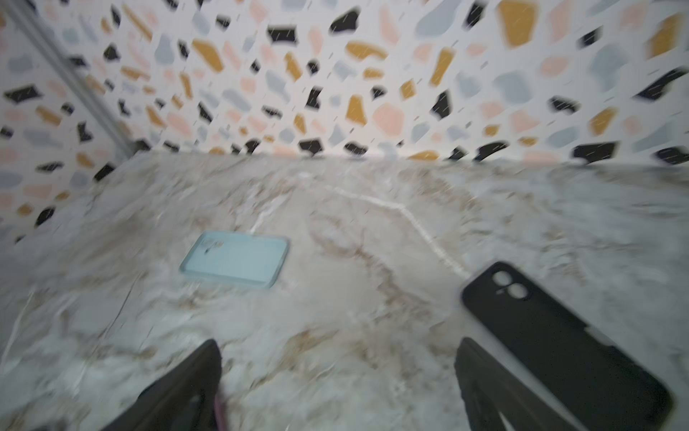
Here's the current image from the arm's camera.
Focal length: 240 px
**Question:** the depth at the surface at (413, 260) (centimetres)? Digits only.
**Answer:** 30.9

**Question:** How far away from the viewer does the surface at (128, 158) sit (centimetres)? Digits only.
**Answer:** 67.4

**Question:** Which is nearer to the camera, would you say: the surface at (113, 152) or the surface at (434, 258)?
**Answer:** surface at (434, 258)

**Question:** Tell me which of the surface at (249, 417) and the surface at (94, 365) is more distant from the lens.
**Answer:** surface at (94, 365)

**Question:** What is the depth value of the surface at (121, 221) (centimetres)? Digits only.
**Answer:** 45.0

